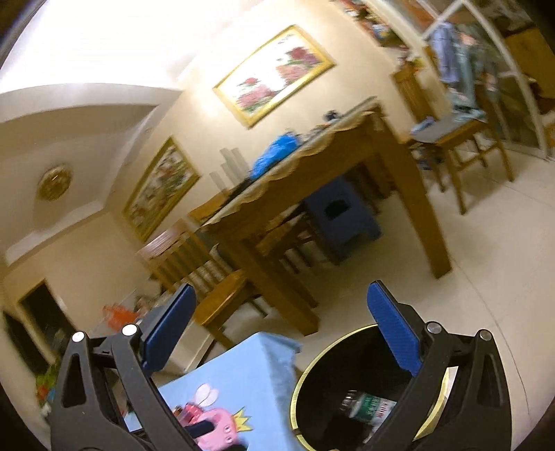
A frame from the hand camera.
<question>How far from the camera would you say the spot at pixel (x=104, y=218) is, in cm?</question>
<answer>Approximately 300cm</answer>
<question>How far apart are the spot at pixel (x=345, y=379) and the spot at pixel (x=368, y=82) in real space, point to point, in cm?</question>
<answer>Approximately 229cm</answer>
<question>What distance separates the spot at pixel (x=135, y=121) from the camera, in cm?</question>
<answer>Approximately 203cm</answer>
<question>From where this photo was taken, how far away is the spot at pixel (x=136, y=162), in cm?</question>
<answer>Approximately 260cm</answer>
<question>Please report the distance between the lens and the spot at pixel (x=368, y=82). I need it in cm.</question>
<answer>Approximately 165cm</answer>
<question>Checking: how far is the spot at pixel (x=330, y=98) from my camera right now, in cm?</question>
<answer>Approximately 182cm</answer>
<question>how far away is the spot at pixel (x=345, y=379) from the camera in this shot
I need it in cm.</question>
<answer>Approximately 33cm</answer>
